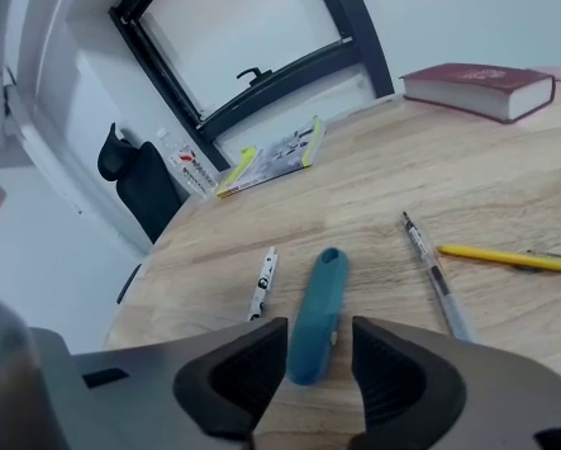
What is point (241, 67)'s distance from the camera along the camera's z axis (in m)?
0.750

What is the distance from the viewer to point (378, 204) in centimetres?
18.2

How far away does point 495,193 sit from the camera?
0.102 meters

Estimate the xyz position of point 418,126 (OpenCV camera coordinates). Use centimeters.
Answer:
(21.9, -16.5, 23.7)

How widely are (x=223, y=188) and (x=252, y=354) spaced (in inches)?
18.05

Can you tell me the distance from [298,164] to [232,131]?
828 millimetres

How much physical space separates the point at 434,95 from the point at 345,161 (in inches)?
9.41

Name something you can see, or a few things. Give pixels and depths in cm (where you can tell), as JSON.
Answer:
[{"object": "teal case", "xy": [321, 283], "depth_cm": 14.1}, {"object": "red book", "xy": [483, 89]}, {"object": "yellow pen", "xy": [504, 257]}, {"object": "white marker", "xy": [261, 282], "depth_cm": 18.9}]

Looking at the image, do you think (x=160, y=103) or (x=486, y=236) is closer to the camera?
(x=486, y=236)

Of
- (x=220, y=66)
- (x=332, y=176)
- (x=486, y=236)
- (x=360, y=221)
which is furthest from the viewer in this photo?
(x=220, y=66)

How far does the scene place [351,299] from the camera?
0.440 ft

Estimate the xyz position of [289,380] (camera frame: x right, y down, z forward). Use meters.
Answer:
(0.002, 0.114, 0.118)

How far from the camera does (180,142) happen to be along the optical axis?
51.2 centimetres

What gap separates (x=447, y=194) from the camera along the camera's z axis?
5.34 inches

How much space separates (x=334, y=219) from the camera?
20.4 centimetres

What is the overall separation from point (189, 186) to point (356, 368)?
0.916 meters

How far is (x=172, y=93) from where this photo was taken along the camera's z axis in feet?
2.815
